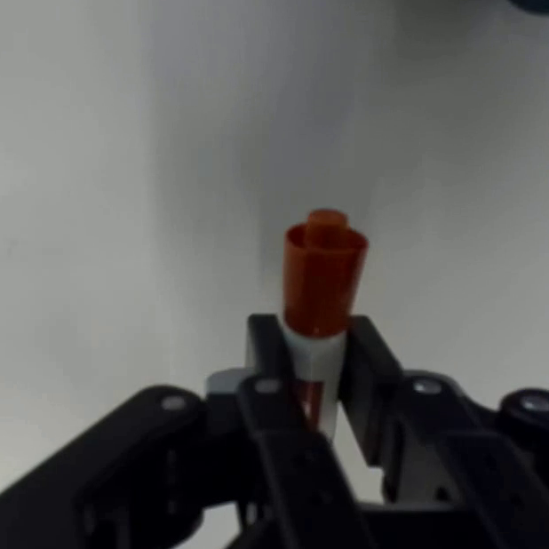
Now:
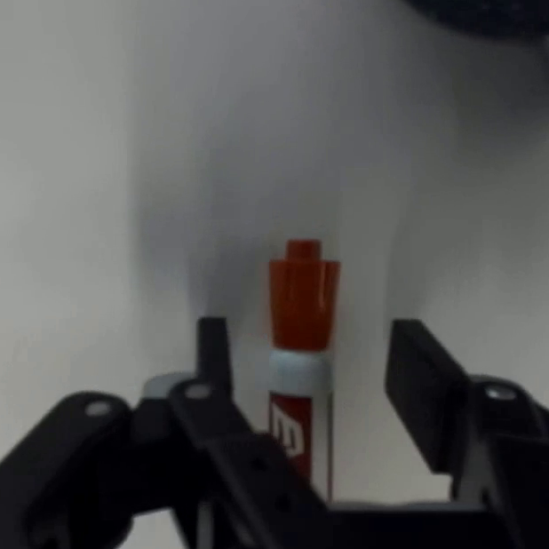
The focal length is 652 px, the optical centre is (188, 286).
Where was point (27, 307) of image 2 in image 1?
[16, 207]
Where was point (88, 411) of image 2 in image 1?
on the gripper
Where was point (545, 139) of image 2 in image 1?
[480, 25]
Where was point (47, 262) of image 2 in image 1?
[31, 165]
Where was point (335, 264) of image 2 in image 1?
moved
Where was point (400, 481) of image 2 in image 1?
hidden
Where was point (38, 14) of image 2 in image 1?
out of view
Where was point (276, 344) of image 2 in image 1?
moved
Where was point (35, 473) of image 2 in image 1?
on the gripper
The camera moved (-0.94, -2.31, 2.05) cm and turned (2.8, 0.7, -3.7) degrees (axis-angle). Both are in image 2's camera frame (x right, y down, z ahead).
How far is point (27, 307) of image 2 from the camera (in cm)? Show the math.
Same point in image 1: (16, 207)
Lens distortion: small
Corrected for the turn = (16, 207) rotated by (-2.8, -0.7, 3.7) degrees = (13, 228)
Disparity in y = 228 - 307 = -79 px
Pixels from centre = 228 - 286 = -58 px
Depth = (focal length × move down - pixels from centre × move ahead) / disparity = (652 × (-2.31) - (-58) × 2.05) / (-79) = (-1506.12 - (-118.9)) / (-79) = -1387.22 / (-79) = 17.6 cm
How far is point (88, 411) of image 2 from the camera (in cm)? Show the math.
Same point in image 1: it moves with the camera, so can't triangulate
Depth ≈ 11.5 cm
